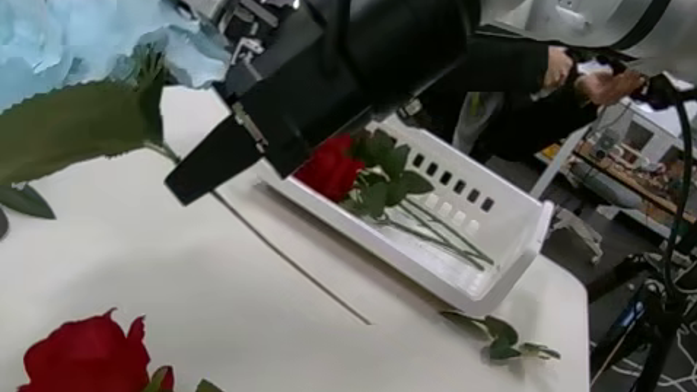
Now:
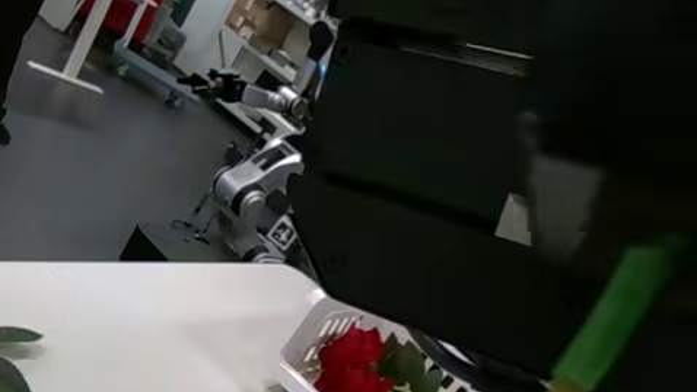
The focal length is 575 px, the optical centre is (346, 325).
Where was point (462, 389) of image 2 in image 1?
[433, 165]
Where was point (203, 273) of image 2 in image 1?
[171, 95]
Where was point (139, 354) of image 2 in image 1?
[130, 169]
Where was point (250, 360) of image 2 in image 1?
hidden
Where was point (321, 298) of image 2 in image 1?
hidden
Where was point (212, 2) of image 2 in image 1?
out of view
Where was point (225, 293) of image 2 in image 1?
[196, 111]
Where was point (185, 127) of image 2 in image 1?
out of view
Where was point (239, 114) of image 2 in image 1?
out of view
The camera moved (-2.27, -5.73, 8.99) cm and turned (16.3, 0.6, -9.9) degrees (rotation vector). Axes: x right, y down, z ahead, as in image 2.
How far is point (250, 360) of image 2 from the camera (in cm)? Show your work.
Match in image 1: hidden, so can't triangulate
Depth: about 68.3 cm
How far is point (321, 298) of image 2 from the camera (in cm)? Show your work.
Match in image 1: hidden, so can't triangulate
Depth: about 64.7 cm
